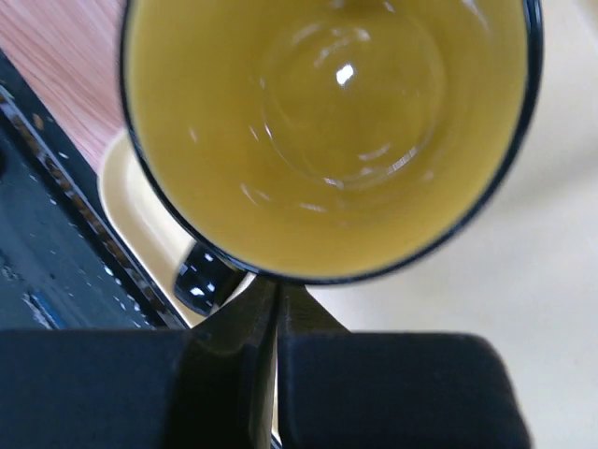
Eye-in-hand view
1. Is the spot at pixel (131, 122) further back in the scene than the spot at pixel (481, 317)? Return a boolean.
False
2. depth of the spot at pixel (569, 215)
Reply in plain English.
Looks like 5.6 in.
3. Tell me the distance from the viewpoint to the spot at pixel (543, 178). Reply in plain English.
Estimated at 5.6 in.
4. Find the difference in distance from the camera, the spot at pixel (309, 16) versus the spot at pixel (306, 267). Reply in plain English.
By about 1.8 in.
